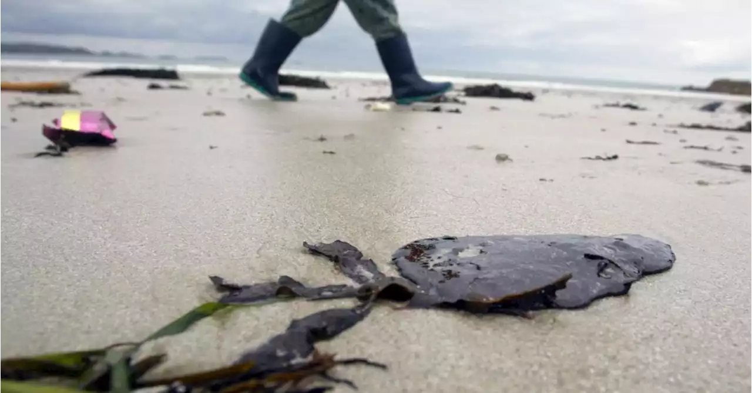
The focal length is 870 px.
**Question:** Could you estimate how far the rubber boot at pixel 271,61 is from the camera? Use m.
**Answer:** Approx. 3.34 metres

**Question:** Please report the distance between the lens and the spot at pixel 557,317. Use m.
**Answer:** Approx. 1.37 metres

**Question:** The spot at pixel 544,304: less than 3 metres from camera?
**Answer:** Yes

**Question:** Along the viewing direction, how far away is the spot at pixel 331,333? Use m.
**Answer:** Approx. 1.32 metres

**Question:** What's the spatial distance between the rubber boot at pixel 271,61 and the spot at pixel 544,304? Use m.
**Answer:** Approx. 2.18 metres

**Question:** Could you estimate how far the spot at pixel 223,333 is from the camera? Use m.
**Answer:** Approx. 1.32 metres

